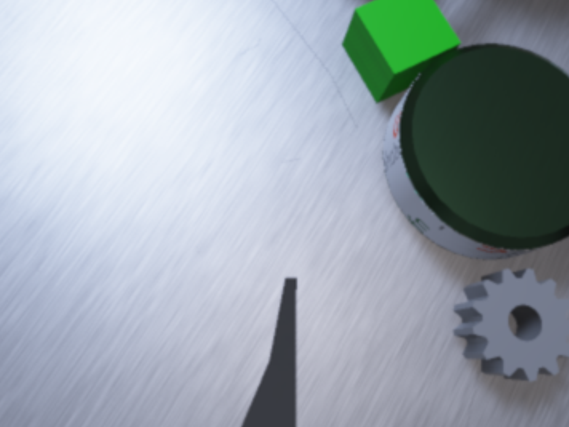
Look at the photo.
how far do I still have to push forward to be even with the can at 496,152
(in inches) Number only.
4.5
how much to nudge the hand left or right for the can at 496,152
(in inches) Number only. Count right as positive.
1.9
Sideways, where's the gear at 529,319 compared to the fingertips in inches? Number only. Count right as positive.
2.4
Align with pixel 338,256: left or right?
left
